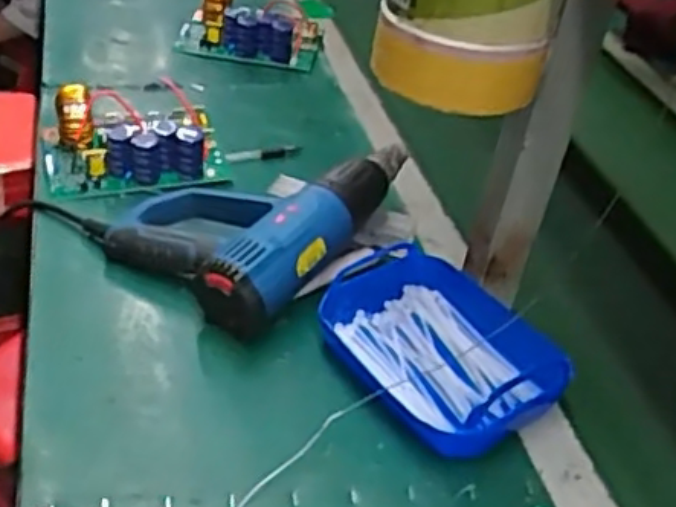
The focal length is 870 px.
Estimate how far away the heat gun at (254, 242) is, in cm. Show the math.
Edges: (102, 238), (395, 176)
Actual span ≈ 29.4 cm
Apparent span = √((395 − 102)² + (238 − 176)²) = 299 px
Distance = focal length × actual span / apparent span = 870 × 29.4 / 299 = 85.5 cm
